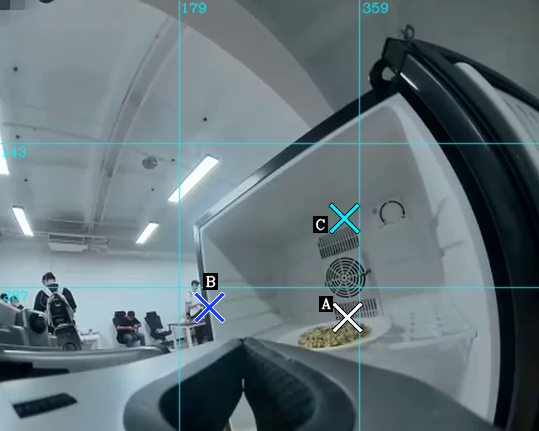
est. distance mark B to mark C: 0.315 m
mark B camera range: 0.302 m
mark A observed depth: 0.334 m
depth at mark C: 0.384 m
